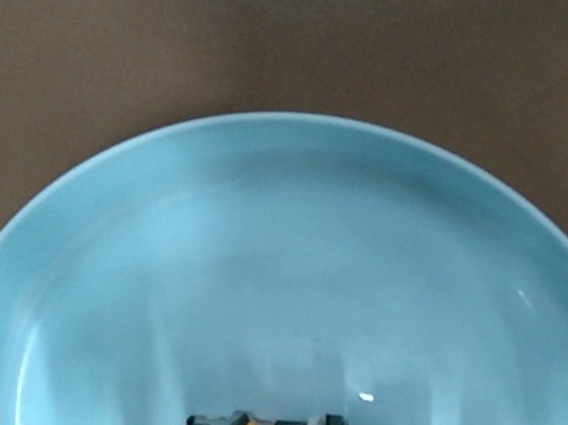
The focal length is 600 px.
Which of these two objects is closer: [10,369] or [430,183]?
[430,183]

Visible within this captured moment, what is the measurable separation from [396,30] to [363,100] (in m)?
0.018

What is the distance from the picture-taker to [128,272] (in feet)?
0.518

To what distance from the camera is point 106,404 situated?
16.3cm

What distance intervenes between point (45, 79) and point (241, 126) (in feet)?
0.197

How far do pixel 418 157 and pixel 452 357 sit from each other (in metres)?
0.052

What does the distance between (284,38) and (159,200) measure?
0.169 feet

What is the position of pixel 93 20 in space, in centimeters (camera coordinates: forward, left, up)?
(16.4, 4.9, 4.9)

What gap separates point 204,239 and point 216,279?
0.011 m

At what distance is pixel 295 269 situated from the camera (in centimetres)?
15.2

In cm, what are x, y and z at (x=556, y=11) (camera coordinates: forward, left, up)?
(14.5, -6.5, 4.8)

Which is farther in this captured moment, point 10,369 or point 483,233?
point 10,369

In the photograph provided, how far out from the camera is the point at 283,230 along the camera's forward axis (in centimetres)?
15.1

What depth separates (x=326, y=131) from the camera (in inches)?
5.53

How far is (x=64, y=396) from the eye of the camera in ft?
0.539

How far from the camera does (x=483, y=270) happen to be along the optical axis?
14.3 centimetres

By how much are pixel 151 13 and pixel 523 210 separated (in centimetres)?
10.4

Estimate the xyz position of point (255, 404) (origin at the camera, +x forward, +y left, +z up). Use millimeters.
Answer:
(158, 8, -51)

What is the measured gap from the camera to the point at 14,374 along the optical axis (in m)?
0.163

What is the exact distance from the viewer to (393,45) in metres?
0.152
